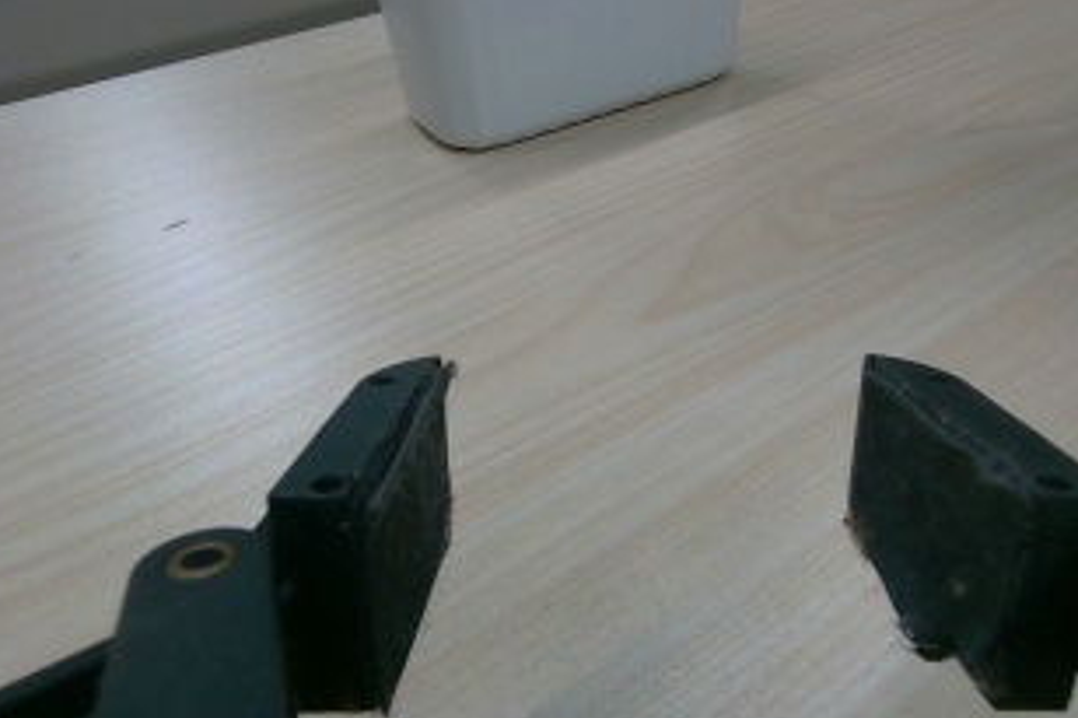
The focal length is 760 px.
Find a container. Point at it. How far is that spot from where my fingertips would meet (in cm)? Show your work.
Where the fingertips would meet: at (656, 404), depth ≈ 11.4 cm
Container: at (551, 29), depth ≈ 27.7 cm
Forward = object depth − fingertip depth = 27.7 − 11.4 = 16.3 cm
Right of the fingertips ≈ -2.4 cm
Down from the fingertips ≈ -12.6 cm
Straight-line distance = √(forward² + right² + down²) = √(16.3² + (-2.4)² + (-12.6)²) = 20.7 cm
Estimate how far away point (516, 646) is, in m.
0.14
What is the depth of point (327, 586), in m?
0.07
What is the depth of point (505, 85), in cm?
28.0
